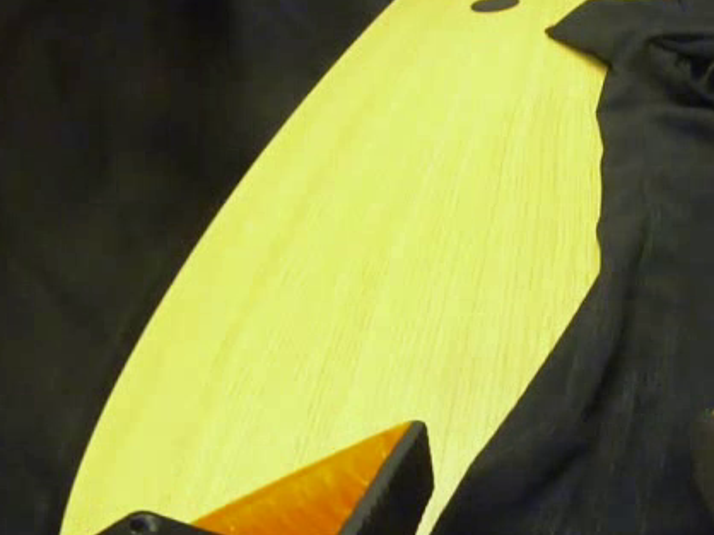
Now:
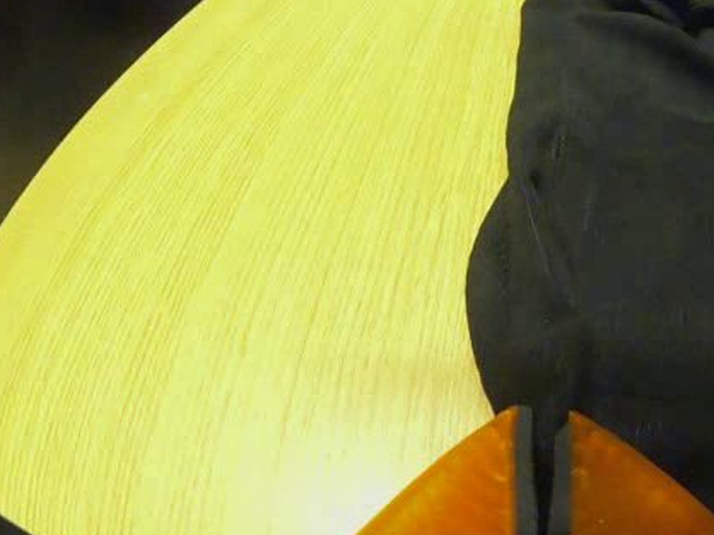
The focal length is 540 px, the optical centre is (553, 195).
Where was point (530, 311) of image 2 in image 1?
[636, 421]
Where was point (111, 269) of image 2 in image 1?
[252, 394]
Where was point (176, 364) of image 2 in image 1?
hidden
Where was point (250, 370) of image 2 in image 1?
hidden
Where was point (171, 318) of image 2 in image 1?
[318, 439]
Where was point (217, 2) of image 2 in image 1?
[303, 118]
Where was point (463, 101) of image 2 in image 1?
[557, 219]
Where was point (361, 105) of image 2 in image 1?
[463, 229]
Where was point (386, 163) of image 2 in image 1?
[495, 288]
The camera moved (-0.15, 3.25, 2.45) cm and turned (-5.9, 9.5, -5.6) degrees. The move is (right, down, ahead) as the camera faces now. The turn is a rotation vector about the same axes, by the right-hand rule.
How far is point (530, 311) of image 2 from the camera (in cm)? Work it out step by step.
Same point in image 1: (636, 421)
Lens distortion: too large to triangulate
Depth by eye ≈ 15.9 cm
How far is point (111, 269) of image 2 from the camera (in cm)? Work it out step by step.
Same point in image 1: (252, 394)
Lens distortion: too large to triangulate
Depth by eye ≈ 15.4 cm
